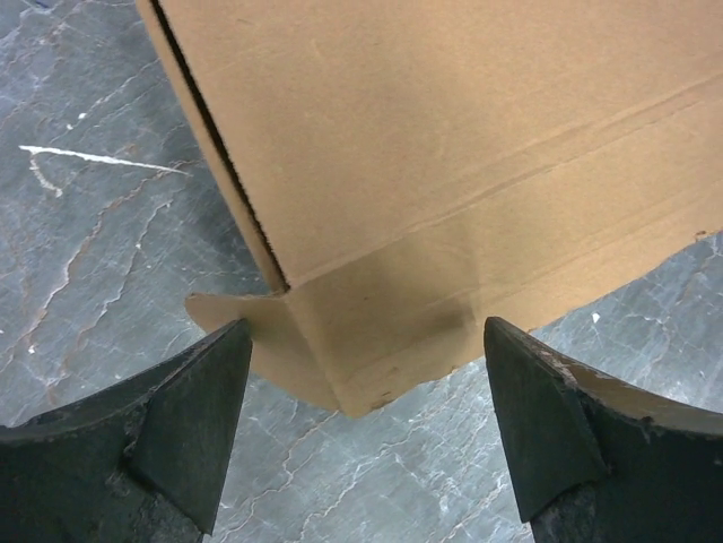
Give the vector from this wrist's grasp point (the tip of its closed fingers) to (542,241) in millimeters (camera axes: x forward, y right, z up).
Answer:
(0, 62, 29)

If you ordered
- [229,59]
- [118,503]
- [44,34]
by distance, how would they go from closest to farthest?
[118,503] < [229,59] < [44,34]

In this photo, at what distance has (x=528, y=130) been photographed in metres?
0.142

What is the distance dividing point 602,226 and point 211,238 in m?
0.161

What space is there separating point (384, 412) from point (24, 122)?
206 mm

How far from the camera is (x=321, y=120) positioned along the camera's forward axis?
0.431 ft

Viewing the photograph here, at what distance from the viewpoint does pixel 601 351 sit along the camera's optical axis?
0.778 ft

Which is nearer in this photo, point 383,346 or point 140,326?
point 383,346

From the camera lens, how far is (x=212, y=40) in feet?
0.417

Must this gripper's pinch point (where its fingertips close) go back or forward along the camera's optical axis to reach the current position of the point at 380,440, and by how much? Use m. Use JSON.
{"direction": "forward", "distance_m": 0.069}

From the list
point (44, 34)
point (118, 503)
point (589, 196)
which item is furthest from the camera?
point (44, 34)

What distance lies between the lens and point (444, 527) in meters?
0.226

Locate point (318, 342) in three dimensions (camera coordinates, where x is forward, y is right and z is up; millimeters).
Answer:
(137, -16, -22)

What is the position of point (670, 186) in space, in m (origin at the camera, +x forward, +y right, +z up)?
(0.158, 0.109, 0.031)

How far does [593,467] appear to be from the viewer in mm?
75

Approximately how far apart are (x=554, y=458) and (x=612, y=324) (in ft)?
0.569

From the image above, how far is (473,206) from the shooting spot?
0.140 metres

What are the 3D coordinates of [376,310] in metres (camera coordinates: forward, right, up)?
(0.139, 0.003, -0.012)

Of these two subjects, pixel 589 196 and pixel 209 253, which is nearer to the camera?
pixel 589 196

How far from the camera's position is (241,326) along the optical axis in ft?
0.455

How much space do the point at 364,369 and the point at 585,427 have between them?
0.256ft

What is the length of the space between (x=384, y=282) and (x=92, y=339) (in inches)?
5.58

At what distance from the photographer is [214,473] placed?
11.3 centimetres

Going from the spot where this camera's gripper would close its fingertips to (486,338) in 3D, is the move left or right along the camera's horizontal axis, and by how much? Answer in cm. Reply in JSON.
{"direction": "right", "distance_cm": 4.1}

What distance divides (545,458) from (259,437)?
14.8 cm

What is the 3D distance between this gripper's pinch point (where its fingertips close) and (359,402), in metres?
0.025

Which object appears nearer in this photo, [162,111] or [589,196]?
[589,196]
